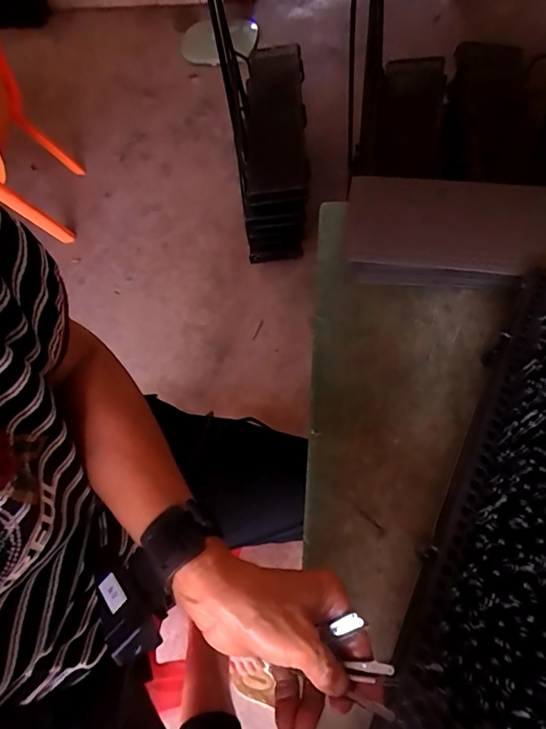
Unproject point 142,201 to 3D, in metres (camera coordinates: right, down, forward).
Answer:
(-0.414, -0.515, 1.421)

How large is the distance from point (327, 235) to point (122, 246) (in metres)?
0.952

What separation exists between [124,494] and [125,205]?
1.302 meters

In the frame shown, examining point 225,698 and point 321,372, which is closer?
point 321,372

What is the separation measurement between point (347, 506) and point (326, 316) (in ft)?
0.700

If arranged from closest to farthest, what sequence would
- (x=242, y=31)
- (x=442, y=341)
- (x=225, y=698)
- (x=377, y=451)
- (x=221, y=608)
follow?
(x=221, y=608)
(x=377, y=451)
(x=442, y=341)
(x=225, y=698)
(x=242, y=31)

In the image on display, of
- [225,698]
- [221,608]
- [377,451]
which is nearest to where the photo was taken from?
[221,608]

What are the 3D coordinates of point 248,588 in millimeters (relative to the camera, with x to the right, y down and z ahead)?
(-15, 136, 272)

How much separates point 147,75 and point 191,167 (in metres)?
0.487

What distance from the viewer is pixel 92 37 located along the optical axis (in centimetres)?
174.2

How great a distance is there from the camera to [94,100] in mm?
1770

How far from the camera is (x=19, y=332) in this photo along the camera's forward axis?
254 millimetres

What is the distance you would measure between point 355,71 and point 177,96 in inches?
39.62

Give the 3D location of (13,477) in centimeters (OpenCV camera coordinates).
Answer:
(-14.4, 6.3, 25.0)

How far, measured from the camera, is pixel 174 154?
1571 millimetres

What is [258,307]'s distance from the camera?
122.8 centimetres

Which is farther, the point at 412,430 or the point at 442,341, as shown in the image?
the point at 442,341

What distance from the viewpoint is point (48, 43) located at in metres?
1.778

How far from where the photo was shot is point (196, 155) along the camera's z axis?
154.4 cm

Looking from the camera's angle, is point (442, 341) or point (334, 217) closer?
point (442, 341)

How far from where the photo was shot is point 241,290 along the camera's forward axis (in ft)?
4.085

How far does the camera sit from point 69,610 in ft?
1.182

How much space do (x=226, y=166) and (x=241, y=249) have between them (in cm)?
38.0
